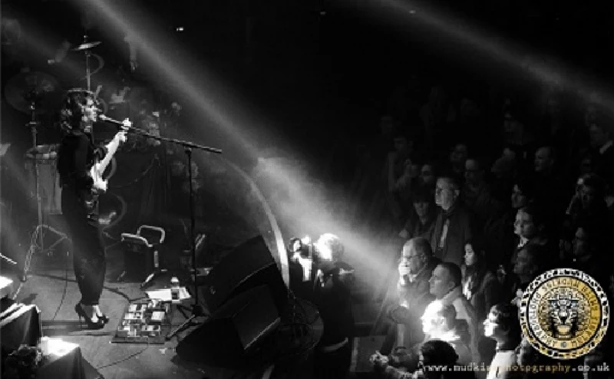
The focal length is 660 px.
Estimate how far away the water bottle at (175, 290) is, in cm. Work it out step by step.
Edges: (174, 276), (176, 301)
True size ~ 28.3 cm
Size in pixels = sqrt((176 - 174)**2 + (301 - 276)**2) = 25 px
Distance = focal length * true size / size in pixels = 660 * 28.3 / 25 = 747.1 cm
